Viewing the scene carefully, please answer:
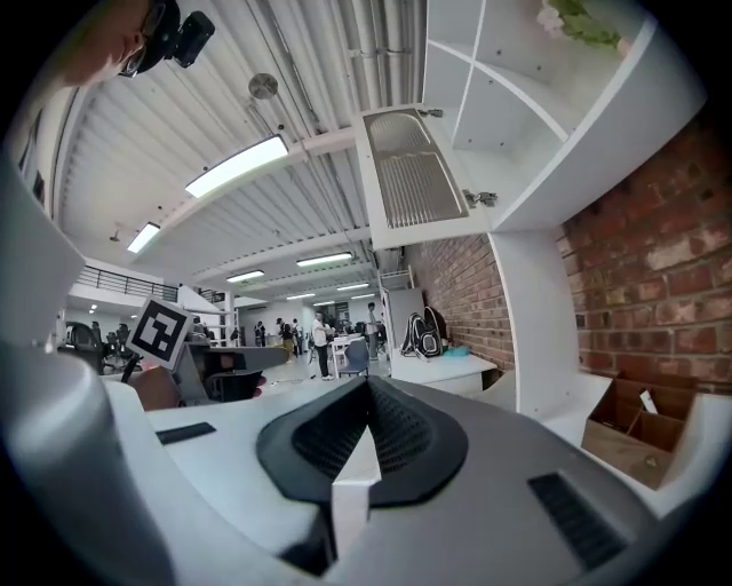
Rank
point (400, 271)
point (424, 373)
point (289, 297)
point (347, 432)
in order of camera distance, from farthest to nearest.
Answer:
point (289, 297) > point (400, 271) > point (424, 373) > point (347, 432)

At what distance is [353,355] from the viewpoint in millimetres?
2709

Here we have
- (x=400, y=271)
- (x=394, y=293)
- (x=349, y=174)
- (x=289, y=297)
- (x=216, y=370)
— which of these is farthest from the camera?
(x=289, y=297)

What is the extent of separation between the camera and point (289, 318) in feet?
14.210

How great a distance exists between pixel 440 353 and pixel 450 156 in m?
1.274

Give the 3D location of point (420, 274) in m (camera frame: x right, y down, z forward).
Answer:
(0.826, -0.258, 2.644)

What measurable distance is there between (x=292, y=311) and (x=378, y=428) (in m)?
4.753

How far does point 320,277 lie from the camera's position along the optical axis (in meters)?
4.245

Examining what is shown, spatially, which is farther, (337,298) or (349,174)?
(337,298)

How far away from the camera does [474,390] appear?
0.792m

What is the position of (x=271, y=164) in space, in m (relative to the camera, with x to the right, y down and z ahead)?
(-0.956, -1.255, 1.355)

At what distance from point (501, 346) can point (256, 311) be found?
5.415 metres

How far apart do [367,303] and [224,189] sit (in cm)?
361.5

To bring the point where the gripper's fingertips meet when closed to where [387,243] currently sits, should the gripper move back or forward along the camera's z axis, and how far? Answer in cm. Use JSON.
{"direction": "forward", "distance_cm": 29.8}

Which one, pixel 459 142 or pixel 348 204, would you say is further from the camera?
pixel 348 204

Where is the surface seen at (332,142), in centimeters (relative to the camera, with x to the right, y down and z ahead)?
(-33.4, -138.7, 130.6)

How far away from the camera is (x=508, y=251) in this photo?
0.353 m

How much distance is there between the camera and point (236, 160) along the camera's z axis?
1.073 m

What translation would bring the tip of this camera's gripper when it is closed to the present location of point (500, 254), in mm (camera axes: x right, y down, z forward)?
(330, -140, 249)

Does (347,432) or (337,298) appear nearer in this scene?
(347,432)

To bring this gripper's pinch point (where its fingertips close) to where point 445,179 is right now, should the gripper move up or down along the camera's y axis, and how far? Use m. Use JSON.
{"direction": "up", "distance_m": 0.365}

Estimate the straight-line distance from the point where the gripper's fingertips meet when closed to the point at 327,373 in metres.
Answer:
3.962

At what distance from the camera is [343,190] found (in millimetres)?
2242

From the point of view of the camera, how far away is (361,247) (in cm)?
382.3

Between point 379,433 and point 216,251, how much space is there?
14.822 ft

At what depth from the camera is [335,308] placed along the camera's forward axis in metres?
4.297

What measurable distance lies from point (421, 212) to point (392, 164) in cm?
19.4
